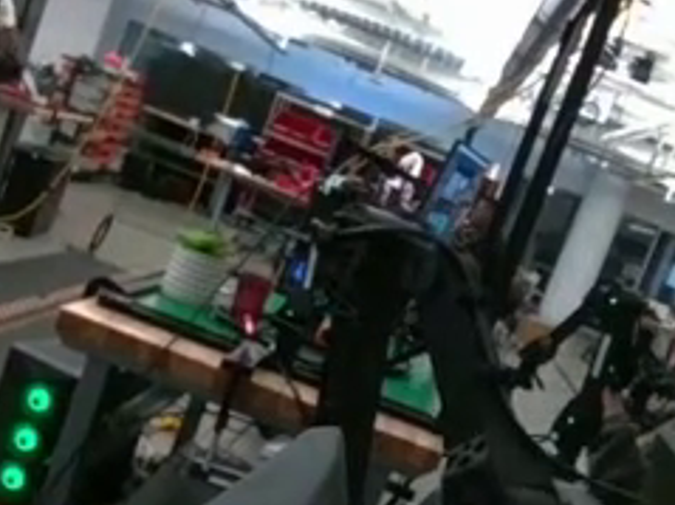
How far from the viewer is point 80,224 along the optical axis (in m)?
5.94

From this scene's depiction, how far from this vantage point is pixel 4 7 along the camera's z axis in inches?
230.41

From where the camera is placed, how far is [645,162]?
5.37 m

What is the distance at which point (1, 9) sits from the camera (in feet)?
19.19

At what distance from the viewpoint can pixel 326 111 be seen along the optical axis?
5.72m

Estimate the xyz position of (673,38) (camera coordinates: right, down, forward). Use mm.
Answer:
(1985, -1261, 5287)

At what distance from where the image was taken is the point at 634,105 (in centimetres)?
537.8

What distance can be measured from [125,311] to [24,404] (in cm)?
78.3

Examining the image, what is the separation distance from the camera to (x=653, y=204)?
5.38 meters

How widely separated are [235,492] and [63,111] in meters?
6.09

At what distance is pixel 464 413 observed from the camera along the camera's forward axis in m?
0.70

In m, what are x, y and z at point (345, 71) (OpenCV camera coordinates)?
(0.074, -1.099, 5.739)

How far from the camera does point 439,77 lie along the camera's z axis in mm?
5645

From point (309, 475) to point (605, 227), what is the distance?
5611mm

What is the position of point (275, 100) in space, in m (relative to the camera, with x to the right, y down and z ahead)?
(-0.358, -0.925, 5.777)
